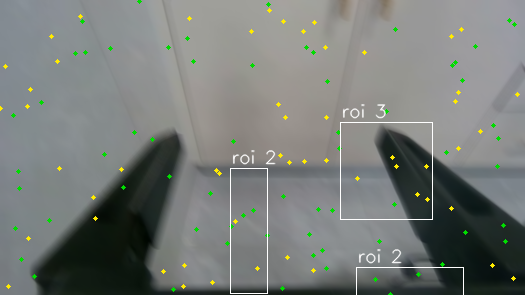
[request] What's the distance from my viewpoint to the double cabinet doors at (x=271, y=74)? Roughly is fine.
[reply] 25 inches.
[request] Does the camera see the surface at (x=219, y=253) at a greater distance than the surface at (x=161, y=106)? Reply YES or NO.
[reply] YES.
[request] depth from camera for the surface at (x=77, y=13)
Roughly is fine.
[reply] 13 inches.
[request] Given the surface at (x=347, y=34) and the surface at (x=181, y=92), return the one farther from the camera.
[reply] The surface at (x=181, y=92).
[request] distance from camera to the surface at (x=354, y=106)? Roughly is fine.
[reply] 27 inches.
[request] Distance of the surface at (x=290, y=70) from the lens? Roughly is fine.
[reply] 25 inches.
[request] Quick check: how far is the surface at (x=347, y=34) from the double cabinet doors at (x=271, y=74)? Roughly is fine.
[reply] 7 inches.
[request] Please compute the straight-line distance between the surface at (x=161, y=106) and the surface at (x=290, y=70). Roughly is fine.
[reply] 12 inches.
